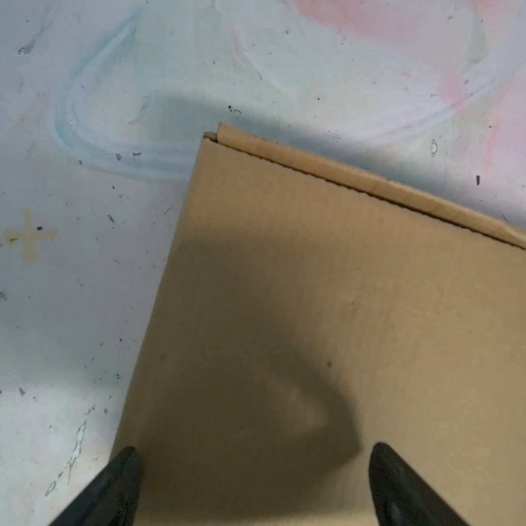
**Question:** To line the hand up with the cardboard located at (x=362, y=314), how far left or right, and how far up or down? No need to be exact.
**Answer:** 41 mm to the right, then 31 mm up

**Question:** Is the gripper going to be short of the cardboard even after moving 70 mm in the direction it points? Yes or no?
**Answer:** No

